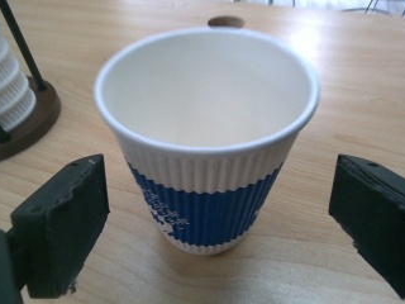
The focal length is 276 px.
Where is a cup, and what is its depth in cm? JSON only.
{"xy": [205, 100], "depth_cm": 14.4}
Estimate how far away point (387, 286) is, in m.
0.13
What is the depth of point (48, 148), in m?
0.20
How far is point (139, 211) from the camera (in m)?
0.17
